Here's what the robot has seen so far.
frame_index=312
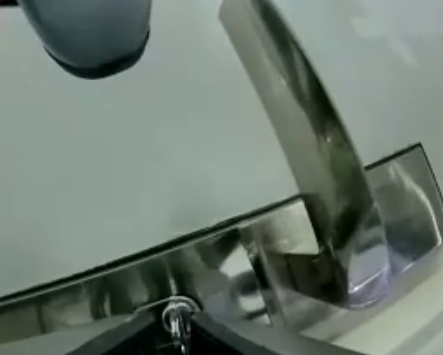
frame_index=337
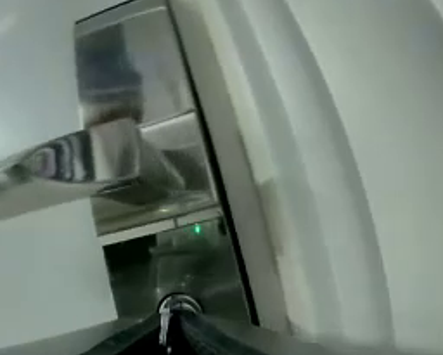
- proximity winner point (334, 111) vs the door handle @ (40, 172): door handle @ (40, 172)
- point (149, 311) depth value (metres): 0.11
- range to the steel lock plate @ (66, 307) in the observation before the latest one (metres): 0.11
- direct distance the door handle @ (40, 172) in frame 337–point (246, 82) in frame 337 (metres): 0.09
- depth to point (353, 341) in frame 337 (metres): 0.09
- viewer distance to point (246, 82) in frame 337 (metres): 0.11
